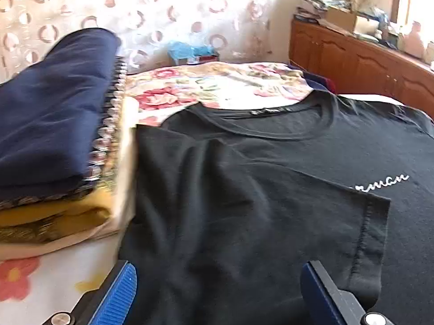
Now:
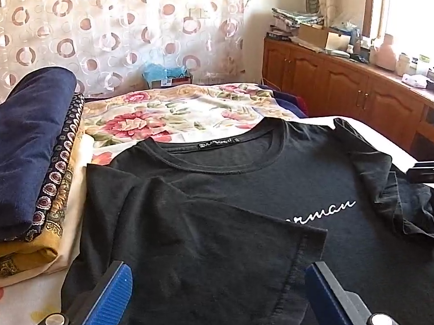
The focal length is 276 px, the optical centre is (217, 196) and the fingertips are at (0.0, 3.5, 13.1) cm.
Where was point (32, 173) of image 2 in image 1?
[84, 123]
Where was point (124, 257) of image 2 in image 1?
[188, 219]
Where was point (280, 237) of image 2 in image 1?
[346, 203]
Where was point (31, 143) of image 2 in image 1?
[79, 95]
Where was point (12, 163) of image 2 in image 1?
[60, 113]
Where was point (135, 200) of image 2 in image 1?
[195, 160]
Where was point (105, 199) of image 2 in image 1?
[162, 158]
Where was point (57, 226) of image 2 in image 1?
[110, 184]
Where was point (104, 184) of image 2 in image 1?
[158, 143]
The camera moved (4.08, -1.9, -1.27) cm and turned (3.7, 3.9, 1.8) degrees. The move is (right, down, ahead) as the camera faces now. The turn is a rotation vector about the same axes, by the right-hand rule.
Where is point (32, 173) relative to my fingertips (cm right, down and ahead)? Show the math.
Same point in image 1: (84, 123)
Lens distortion: too large to triangulate
Estimated depth ~ 18.4 cm
Right of the camera ~ -14.8 cm
Down from the camera ~ -1.9 cm
From the fingertips = (right, down, depth) - fingertips = (-14.8, -1.9, 18.4) - (0.0, 3.5, 13.1) = (-14.8, -5.4, 5.3) cm
Would the fingertips close on that exact spot? no
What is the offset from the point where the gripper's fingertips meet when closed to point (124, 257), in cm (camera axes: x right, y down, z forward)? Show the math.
Same point in image 1: (188, 219)
Lens distortion: too large to triangulate
Estimated depth ~ 20.4 cm
Right of the camera ~ -7.3 cm
Down from the camera ~ 4.8 cm
From the fingertips = (right, down, depth) - fingertips = (-7.3, 4.8, 20.4) - (0.0, 3.5, 13.1) = (-7.3, 1.3, 7.3) cm
Would the fingertips close on that exact spot? no
